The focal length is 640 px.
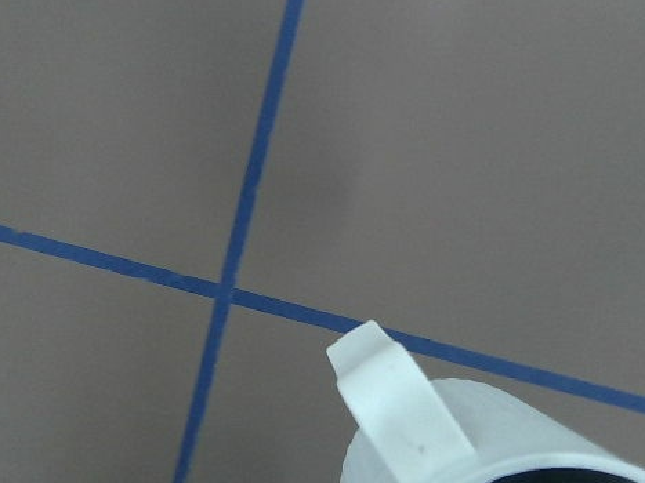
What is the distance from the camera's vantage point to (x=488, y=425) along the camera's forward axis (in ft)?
0.61

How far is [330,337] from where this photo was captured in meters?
0.39

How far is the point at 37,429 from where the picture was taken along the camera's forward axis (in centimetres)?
40.0

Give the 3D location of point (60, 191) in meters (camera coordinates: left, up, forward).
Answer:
(0.162, 0.031, 0.398)

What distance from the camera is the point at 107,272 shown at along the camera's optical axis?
1.304ft

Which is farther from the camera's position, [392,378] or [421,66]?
[421,66]

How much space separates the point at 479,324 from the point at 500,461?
0.25 metres

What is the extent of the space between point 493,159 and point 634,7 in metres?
0.12

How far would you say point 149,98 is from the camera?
0.40 metres

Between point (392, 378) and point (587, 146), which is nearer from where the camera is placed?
point (392, 378)

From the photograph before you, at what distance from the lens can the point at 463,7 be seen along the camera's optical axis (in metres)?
0.39

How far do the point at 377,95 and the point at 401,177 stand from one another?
0.168ft

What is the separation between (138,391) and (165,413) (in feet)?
0.07

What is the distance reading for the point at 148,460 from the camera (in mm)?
398

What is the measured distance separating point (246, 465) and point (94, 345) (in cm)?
12.0

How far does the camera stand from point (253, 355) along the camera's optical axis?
395mm

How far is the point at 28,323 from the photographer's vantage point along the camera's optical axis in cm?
40.0

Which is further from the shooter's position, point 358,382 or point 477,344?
point 477,344

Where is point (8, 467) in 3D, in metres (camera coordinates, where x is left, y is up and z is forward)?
(0.198, -0.143, 0.401)

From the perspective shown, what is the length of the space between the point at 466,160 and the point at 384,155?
0.161 feet

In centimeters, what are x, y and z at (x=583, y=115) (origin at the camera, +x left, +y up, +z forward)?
(-15.6, 7.5, 38.6)
